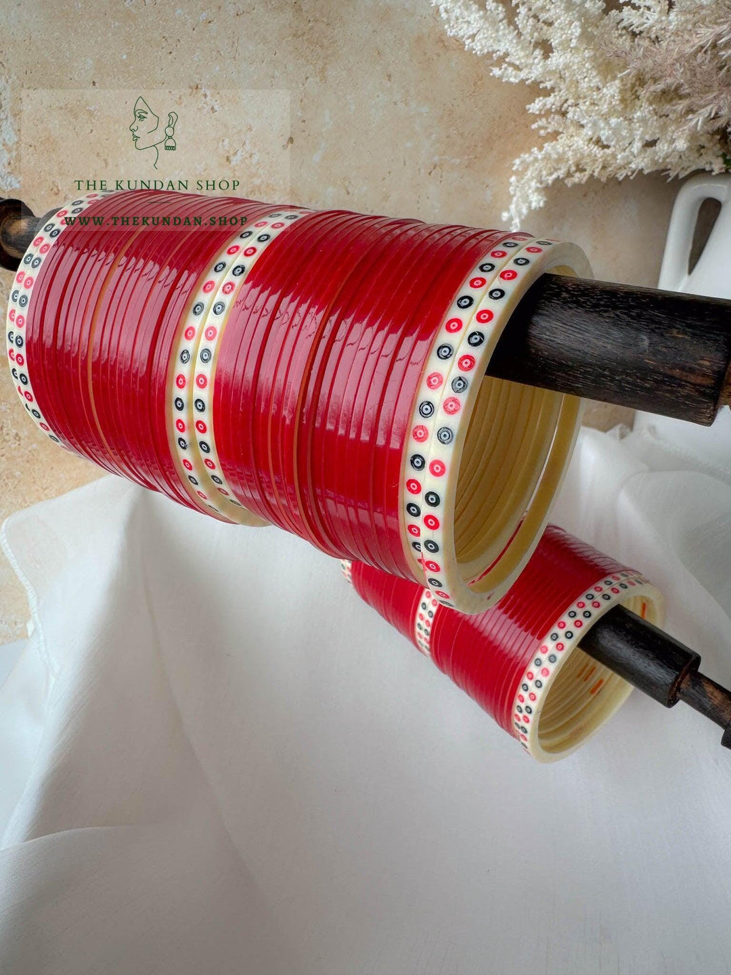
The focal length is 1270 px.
Prompt: What's the distance to point 461,838 from the camera position, in millimetres?
Response: Approx. 355 millimetres.

Prompt: Depth reading at the red bangle located at 358,388, in millimetres?
Response: Approx. 248 millimetres.

Prompt: How far into the scene is the glossy red bangle located at 303,352, counting from the camera, in millimetres?
Response: Approx. 254 millimetres.

Prompt: distance the red bangle located at 358,388 and point 523,613
Use millimetres.
Response: Approx. 109 millimetres.

Prompt: Checking: how far is point 258,820 from my camera right now, in millimetres?
Response: Approx. 352 millimetres.

Prompt: Could you tell me how far apart the glossy red bangle located at 303,352 and point 461,838 really are, in millimetres?
Response: Approx. 166 millimetres.

Prompt: Can you measure point 568,771 to point 258,820, in millimetres?
Response: Approx. 91 millimetres.

